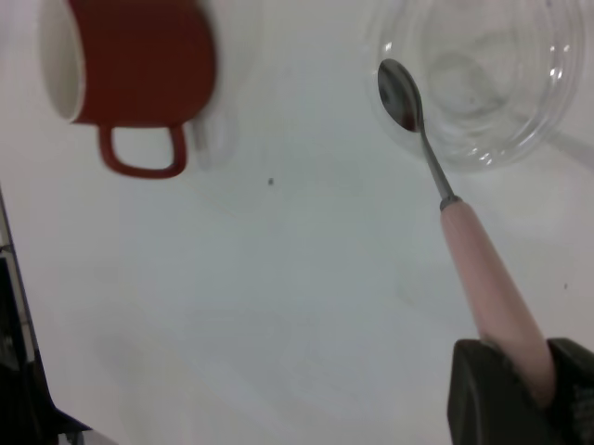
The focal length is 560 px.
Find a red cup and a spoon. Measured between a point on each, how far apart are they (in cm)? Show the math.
Red cup: at (126, 62), depth ≈ 32.1 cm
Spoon: at (504, 320), depth ≈ 12.1 cm
Gap across the image ≈ 17.9 cm
Depth gap = 32.1 - 12.1 = 20.0 cm
Straight-line distance = √(gap across the image² + depth gap²) = √(17.9² + 20.0²) = 26.8 cm
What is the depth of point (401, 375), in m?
0.30
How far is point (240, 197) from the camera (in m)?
0.38
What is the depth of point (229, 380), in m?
0.44
